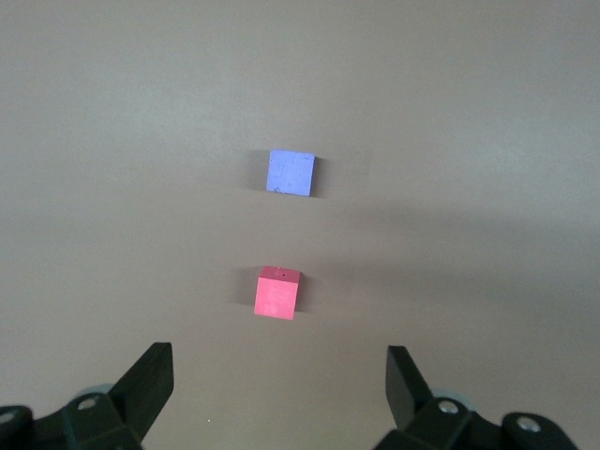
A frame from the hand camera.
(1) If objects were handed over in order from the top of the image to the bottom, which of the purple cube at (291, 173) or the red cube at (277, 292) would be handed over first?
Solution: the purple cube
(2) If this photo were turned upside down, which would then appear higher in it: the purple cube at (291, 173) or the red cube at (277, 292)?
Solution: the red cube
